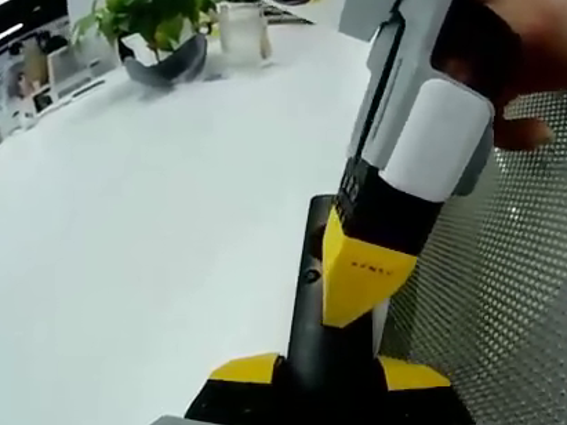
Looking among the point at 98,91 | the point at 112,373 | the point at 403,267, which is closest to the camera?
the point at 403,267

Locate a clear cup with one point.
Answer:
(242, 29)

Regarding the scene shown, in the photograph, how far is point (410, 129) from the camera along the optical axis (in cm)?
5.9

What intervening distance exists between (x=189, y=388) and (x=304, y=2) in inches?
6.88

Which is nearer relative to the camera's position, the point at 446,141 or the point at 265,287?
the point at 446,141

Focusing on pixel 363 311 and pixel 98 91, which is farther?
pixel 98 91

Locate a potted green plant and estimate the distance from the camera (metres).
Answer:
(159, 8), 0.441 metres

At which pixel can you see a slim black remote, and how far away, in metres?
(306, 324), 0.109 metres

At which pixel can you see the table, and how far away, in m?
(84, 244), 0.206 m

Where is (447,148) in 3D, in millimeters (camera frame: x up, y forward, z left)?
(15, 58, -37)

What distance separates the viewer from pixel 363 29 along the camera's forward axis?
100mm

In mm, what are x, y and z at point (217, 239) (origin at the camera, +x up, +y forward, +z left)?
(-18, 197, 46)

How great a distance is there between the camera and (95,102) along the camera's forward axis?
0.55 metres

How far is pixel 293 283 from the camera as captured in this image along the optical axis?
163 millimetres

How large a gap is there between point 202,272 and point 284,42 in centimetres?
77.8

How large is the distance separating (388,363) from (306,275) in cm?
5.2

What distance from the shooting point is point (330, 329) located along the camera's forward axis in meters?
0.10

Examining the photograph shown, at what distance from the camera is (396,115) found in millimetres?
59

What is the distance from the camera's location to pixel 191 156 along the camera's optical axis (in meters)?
0.29

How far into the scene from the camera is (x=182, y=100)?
0.43 metres

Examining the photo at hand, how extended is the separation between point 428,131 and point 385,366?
8.0 centimetres
